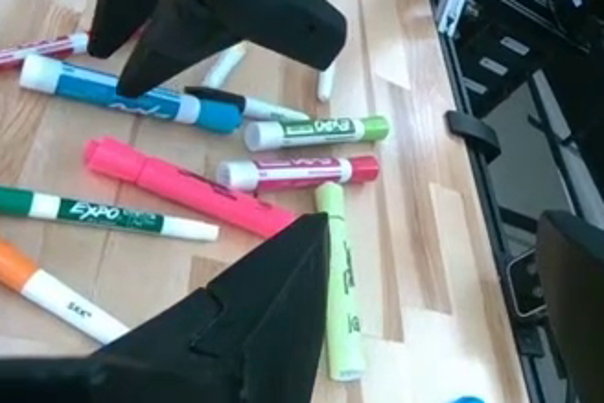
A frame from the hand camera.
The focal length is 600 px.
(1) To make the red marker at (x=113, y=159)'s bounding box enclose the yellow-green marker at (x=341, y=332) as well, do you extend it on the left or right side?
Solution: right
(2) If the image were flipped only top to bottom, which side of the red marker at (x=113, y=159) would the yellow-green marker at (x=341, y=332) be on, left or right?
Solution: right
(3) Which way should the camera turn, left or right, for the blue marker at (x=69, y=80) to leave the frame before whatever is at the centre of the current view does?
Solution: right
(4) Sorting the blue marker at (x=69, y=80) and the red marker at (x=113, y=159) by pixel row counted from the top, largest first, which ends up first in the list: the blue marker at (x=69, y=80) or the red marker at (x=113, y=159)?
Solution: the red marker
